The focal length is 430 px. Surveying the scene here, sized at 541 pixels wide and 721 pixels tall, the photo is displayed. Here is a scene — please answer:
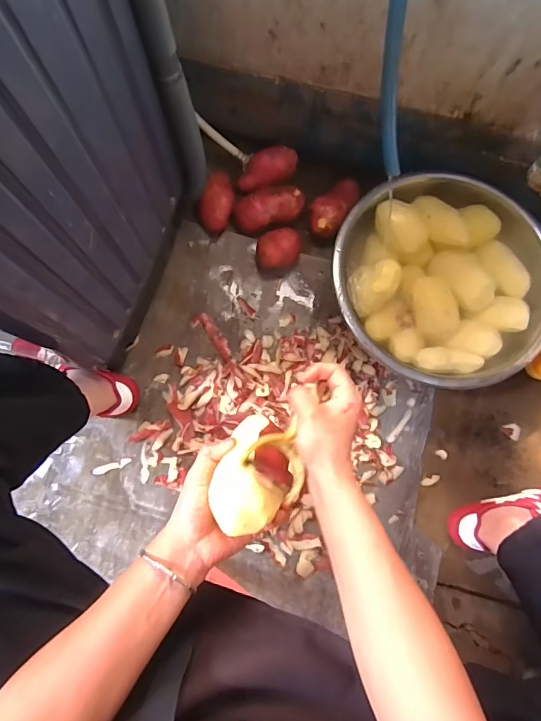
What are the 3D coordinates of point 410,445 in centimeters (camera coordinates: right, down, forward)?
(25.8, 15.6, 79.3)

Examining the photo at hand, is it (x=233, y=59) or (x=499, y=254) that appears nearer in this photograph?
(x=233, y=59)

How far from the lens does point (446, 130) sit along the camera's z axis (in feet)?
2.349

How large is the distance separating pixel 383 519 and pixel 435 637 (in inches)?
18.27

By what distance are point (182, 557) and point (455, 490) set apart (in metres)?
0.590

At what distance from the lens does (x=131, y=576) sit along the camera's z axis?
375mm

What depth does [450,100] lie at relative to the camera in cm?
65.7

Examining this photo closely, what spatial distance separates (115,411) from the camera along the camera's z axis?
2.388ft

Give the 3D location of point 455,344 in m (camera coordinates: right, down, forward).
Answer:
(0.322, -0.027, 0.749)

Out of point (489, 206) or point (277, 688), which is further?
point (489, 206)

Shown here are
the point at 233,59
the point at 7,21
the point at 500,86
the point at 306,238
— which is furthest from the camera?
the point at 306,238

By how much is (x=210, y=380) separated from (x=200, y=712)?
0.514 metres

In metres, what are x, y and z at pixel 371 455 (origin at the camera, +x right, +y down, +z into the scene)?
(0.185, 0.174, 0.787)

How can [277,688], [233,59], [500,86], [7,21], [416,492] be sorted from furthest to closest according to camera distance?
[416,492] > [233,59] > [500,86] > [277,688] > [7,21]

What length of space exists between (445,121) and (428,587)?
0.779m

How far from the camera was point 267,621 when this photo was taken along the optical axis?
42.5cm

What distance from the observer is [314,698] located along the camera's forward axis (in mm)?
383

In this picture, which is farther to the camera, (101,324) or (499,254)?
(499,254)

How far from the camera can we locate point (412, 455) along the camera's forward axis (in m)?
0.790

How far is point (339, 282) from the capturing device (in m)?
0.729

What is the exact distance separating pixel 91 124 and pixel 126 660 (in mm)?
503

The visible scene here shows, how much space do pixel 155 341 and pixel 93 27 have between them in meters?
0.501

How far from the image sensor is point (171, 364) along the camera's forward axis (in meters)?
0.811
